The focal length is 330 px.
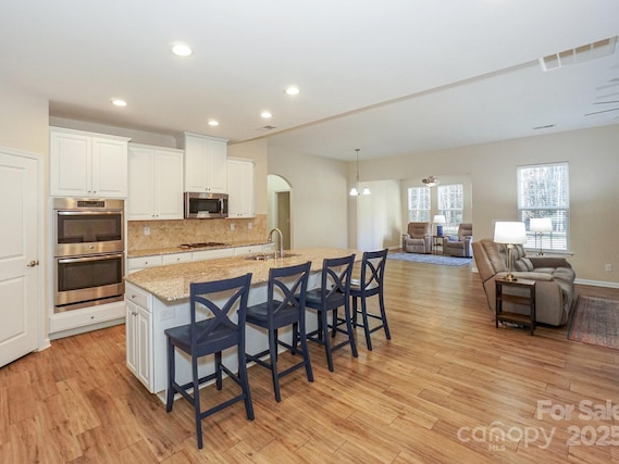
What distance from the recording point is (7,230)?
9.74 ft

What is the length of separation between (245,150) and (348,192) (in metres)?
4.40

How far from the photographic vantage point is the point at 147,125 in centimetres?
457

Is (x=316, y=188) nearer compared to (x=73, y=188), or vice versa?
(x=73, y=188)

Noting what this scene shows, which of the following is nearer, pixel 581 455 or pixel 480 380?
pixel 581 455

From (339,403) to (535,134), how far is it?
21.8 ft

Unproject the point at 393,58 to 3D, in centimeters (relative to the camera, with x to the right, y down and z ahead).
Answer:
(69, -143, 273)

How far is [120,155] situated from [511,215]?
23.8 ft

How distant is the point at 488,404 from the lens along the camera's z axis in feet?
7.90

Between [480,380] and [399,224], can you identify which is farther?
[399,224]

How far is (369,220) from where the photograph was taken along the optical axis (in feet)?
35.4

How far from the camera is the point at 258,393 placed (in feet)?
8.26

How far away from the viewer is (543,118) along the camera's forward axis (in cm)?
546

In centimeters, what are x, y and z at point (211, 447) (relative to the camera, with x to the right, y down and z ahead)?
(-59, 129, 196)

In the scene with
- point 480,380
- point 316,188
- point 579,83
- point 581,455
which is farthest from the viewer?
point 316,188

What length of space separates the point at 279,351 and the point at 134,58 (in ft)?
9.47

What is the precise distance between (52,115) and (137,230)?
1752mm

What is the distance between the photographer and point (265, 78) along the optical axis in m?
3.12

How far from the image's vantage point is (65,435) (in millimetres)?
2045

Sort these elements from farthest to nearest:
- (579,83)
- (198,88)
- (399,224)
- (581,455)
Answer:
(399,224) > (579,83) > (198,88) > (581,455)

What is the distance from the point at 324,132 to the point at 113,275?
4224 millimetres

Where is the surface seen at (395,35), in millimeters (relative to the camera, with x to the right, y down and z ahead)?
(617, -1421, 2393)

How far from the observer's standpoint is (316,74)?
304 cm
